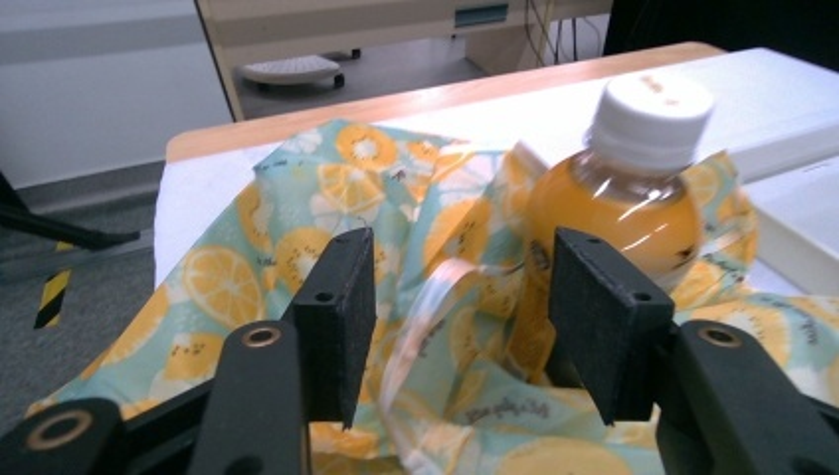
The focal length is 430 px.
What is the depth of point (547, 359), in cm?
18.3
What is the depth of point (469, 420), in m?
0.177
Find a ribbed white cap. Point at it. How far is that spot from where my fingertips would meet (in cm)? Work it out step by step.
Where the fingertips would meet: at (458, 245), depth ≈ 11.2 cm
Ribbed white cap: at (653, 109), depth ≈ 11.6 cm
Forward = object depth - fingertip depth = 11.6 - 11.2 = 0.4 cm
Right of the fingertips ≈ 5.4 cm
Down from the fingertips ≈ -3.7 cm
Total distance = sqrt(forward^2 + right^2 + down^2) = sqrt(0.4^2 + 5.4^2 + (-3.7)^2) = 6.6 cm
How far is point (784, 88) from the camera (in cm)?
51.5
